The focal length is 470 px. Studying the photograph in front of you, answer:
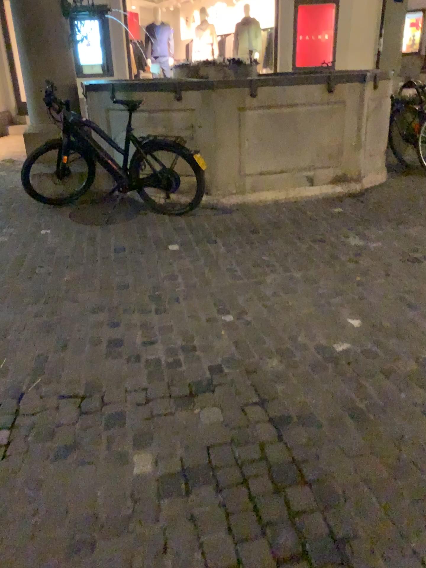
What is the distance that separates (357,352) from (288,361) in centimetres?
35

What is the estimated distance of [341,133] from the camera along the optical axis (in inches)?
175

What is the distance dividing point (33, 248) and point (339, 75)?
3.07m

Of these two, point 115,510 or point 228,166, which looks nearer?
point 115,510

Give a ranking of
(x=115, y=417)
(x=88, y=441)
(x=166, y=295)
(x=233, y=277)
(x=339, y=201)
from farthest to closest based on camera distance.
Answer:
(x=339, y=201) > (x=233, y=277) > (x=166, y=295) > (x=115, y=417) > (x=88, y=441)

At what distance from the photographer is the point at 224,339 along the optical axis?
2.43 meters

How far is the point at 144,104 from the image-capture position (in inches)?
169

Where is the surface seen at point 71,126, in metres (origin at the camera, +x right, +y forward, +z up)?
(-1.22, 4.08, 1.31)

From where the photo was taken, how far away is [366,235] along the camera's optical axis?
3820mm

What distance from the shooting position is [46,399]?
6.61ft

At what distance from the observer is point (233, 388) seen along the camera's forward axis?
204cm

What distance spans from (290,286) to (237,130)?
183 centimetres

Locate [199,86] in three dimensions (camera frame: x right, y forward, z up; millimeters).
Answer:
(-109, 4145, 1683)

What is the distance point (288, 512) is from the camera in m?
1.45

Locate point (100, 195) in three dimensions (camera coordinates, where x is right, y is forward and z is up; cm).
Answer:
(-112, 470, 82)

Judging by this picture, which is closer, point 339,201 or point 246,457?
point 246,457

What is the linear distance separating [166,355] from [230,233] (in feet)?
5.74

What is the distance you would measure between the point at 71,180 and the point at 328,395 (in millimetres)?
3629

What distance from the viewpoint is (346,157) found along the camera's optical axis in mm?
4555

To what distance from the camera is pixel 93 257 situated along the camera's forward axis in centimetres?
347

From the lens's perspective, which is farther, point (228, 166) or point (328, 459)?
point (228, 166)

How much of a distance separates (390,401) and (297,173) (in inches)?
116

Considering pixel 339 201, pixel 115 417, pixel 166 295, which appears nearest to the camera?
pixel 115 417
